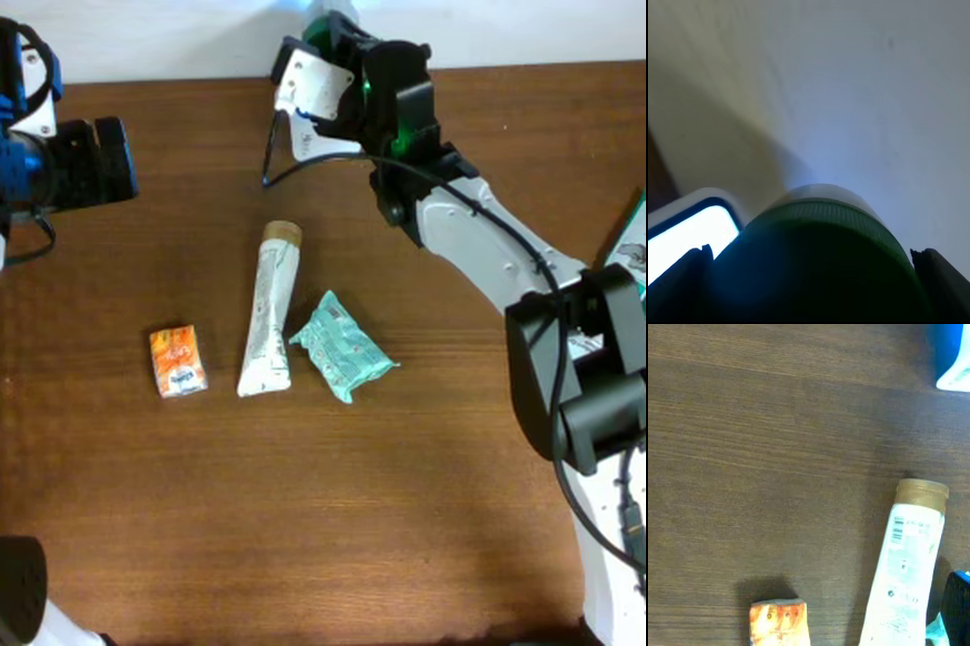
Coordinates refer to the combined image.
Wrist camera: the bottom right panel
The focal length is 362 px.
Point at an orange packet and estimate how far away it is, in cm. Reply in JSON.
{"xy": [779, 631], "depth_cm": 32.8}
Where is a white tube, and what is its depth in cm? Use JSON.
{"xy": [907, 567], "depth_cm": 34.0}
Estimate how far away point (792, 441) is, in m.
0.382
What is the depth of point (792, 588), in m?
0.361
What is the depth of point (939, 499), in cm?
34.1
